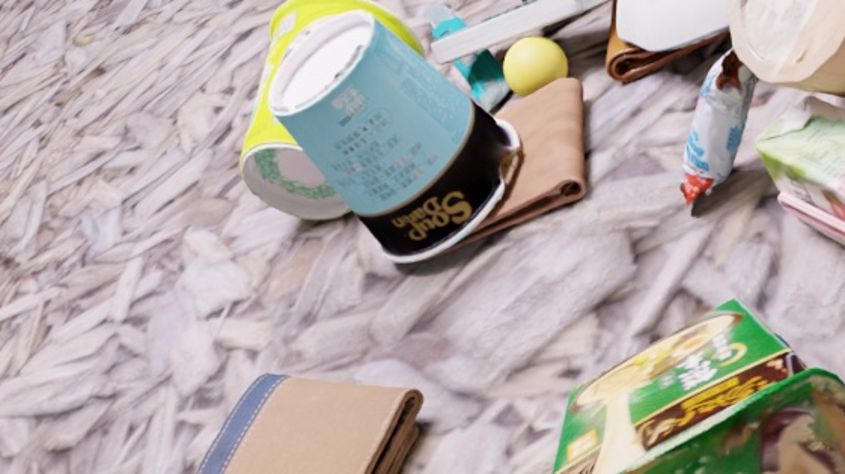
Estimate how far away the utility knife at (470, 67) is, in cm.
97.3
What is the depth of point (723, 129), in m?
0.678
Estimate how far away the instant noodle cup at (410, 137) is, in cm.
79.7
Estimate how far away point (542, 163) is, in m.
0.817
